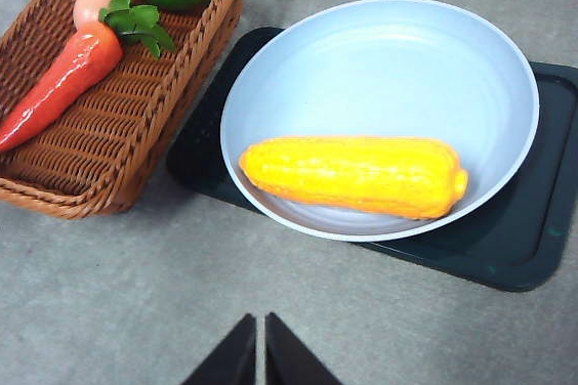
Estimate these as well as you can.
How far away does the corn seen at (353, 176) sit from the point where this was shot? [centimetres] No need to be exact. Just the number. 26
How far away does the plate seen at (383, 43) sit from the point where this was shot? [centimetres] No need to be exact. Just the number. 35
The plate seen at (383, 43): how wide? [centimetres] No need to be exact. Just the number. 19
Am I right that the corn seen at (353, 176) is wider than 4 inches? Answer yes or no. no
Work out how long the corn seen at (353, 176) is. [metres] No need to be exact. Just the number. 0.13
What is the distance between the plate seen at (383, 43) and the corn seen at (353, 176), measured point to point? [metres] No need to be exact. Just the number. 0.14
